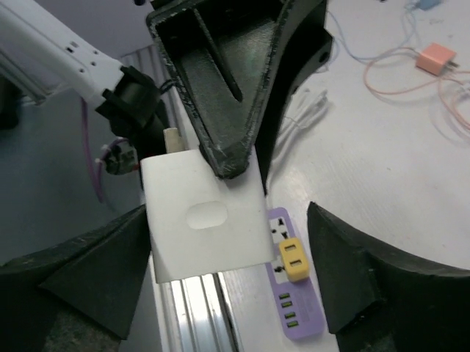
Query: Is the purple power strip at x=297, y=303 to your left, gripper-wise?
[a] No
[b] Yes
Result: a
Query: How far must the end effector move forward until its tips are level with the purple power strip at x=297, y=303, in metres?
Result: 0.019 metres.
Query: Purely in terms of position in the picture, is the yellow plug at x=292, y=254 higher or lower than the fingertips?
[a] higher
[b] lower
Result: b
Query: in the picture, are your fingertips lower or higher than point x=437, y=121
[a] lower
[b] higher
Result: a
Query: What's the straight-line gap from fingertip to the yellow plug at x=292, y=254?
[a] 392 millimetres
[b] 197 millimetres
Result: b
